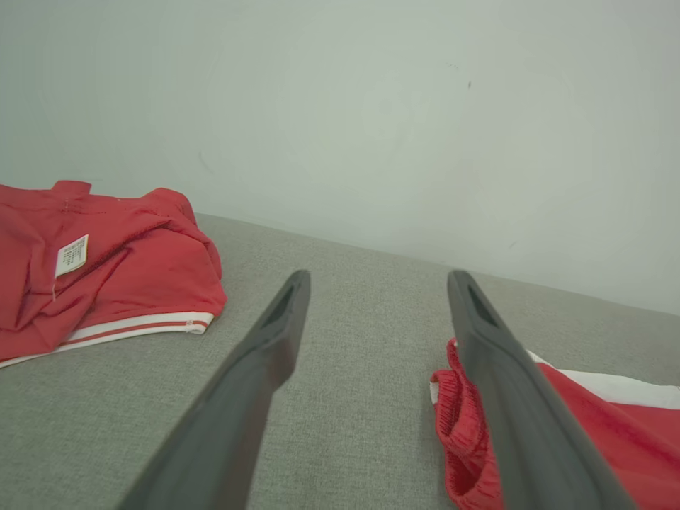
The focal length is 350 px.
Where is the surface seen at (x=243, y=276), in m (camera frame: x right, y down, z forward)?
(-0.096, 0.021, 0.362)

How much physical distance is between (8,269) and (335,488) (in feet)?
0.902

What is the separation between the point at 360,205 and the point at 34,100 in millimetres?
556

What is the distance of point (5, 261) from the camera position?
0.883 ft

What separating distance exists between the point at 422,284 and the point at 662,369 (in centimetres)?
28.3

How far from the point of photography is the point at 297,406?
0.248 m

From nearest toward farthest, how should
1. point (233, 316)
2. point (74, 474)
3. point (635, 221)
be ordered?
point (74, 474), point (233, 316), point (635, 221)

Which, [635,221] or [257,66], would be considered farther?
[635,221]

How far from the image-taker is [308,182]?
1.979 feet

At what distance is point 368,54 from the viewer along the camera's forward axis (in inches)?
19.87

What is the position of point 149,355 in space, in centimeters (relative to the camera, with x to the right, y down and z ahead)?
(-13.8, 7.3, 26.8)

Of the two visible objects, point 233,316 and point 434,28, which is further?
point 434,28

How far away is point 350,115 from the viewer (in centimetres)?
54.6

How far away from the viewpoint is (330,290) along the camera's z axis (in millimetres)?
365

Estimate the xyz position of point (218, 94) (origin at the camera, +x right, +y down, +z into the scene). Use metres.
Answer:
(-0.188, -0.251, 0.552)

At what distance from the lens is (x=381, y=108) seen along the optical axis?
536mm

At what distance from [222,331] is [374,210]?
0.384 meters

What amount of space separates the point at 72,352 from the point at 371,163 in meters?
0.456

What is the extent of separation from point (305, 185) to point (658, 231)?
2.167ft

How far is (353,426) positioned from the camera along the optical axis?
9.49 inches

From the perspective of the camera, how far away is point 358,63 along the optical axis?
51.1 cm

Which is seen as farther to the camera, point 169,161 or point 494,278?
point 169,161

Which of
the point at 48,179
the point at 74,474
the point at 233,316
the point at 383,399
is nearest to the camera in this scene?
the point at 74,474
